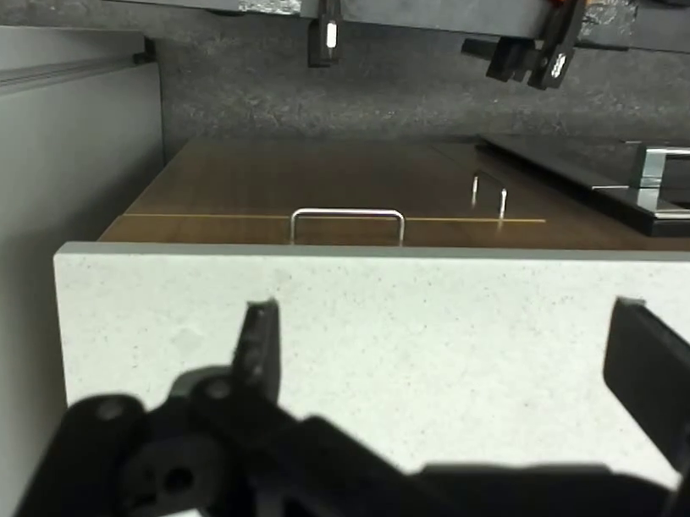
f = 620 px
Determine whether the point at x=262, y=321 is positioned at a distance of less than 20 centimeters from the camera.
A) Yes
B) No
A
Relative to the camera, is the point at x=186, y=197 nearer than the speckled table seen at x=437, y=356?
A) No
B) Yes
A
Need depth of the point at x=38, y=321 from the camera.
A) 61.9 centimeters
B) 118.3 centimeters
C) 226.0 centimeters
A
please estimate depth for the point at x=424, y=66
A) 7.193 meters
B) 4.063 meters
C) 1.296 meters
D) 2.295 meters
C
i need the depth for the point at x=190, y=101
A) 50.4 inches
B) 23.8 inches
A
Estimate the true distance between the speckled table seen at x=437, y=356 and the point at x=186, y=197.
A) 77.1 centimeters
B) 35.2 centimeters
B
